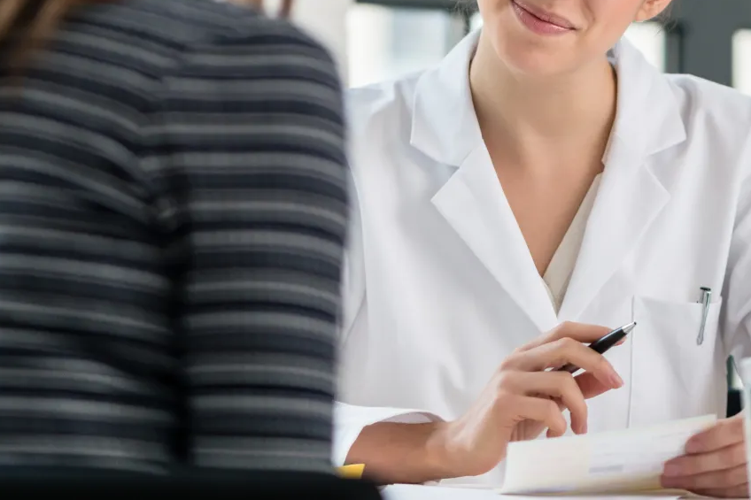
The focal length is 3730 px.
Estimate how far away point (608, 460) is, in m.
2.47
